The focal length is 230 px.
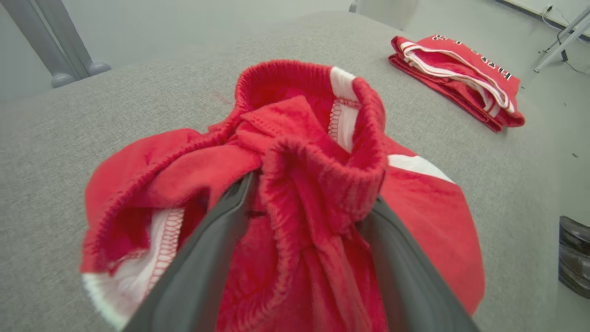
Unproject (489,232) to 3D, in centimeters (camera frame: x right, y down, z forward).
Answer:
(16.9, 6.5, 18.9)

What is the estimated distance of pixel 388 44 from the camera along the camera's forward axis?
1.359ft

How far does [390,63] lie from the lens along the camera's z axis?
0.356m

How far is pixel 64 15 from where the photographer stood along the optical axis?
36.6 centimetres

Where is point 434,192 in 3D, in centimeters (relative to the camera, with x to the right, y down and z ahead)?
(8.5, 2.0, 13.5)

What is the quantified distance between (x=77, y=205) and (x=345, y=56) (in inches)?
14.10

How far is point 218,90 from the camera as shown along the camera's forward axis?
241 mm

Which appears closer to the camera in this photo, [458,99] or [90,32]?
[458,99]

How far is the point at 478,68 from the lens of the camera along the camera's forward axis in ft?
0.949

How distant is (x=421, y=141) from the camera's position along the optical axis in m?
0.240

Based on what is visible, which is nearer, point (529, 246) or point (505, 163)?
point (529, 246)

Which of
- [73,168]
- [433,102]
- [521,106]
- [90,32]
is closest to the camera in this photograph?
[73,168]

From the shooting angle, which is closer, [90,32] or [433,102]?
[433,102]

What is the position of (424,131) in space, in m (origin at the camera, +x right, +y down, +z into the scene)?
(0.148, -0.031, 0.254)

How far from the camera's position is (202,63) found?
0.277 m

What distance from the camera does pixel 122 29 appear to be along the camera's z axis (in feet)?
1.449

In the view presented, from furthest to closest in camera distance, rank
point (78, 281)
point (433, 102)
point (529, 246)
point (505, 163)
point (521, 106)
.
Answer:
point (521, 106), point (433, 102), point (505, 163), point (529, 246), point (78, 281)

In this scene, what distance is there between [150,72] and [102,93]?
0.184ft

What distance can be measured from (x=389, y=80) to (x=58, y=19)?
1.850 ft

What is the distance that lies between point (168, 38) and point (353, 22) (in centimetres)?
42.3

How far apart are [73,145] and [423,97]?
15.01 inches

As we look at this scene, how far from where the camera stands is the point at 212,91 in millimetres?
240

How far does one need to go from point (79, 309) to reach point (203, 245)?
0.106 meters
